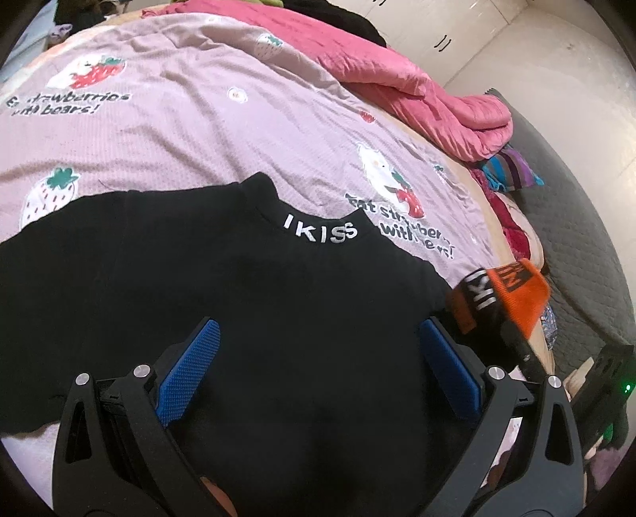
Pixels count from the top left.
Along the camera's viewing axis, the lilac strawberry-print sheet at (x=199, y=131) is 22.1 cm out.
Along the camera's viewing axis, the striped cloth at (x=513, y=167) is 97.7 cm out.
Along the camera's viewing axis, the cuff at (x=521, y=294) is 16.8 cm out.
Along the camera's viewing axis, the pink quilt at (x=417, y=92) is 73.0 cm out.
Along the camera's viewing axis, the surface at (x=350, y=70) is 53.2 cm out.
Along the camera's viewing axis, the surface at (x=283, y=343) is 17.1 cm out.
